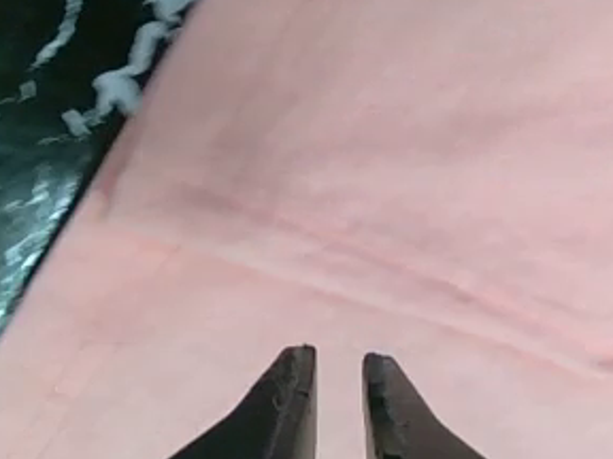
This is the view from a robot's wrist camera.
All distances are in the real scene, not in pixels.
Point (122, 294) to point (150, 217), how far?
Roughly 0.8 inches.
what depth is point (241, 181) at
Estimated at 7.4 inches.
Is point (294, 177) located more distant from the camera compared to point (609, 188)? (Y/N)
N
If you stretched a string from point (609, 188) straight to point (241, 181), how long would it be?
Around 4.0 inches.
the depth at point (50, 366)?
The depth is 7.7 inches.
Give me the direct distance from point (294, 177) to point (50, 366).
2.8 inches
Estimate how far from the lens point (122, 294) is.
It's roughly 7.6 inches from the lens.
